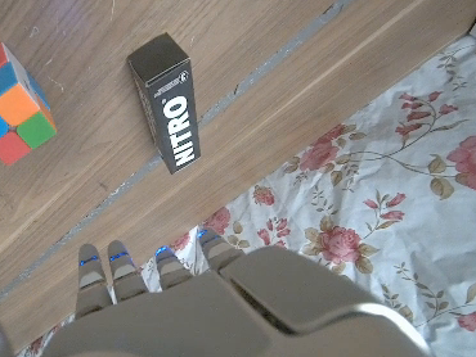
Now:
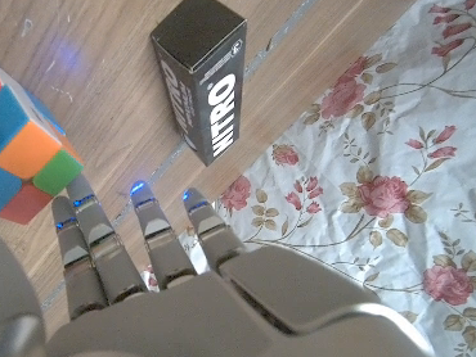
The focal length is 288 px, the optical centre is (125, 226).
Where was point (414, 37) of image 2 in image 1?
[385, 116]
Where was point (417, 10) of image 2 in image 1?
[390, 95]
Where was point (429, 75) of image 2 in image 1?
[390, 148]
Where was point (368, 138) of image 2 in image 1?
[334, 192]
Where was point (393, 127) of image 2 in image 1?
[354, 186]
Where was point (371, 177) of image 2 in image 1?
[331, 227]
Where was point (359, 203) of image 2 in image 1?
[318, 248]
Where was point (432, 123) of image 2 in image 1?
[387, 189]
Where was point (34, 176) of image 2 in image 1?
[17, 126]
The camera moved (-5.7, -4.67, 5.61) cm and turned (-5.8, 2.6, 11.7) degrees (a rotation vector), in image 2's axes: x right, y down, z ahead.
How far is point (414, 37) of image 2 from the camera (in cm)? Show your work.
Same point in image 1: (385, 116)
Lens distortion: small, but non-square pixels can throw off triangulation
Depth by eye: about 41.8 cm
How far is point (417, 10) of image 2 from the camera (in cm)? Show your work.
Same point in image 1: (390, 95)
Lens distortion: small, but non-square pixels can throw off triangulation
Depth by eye: about 42.5 cm
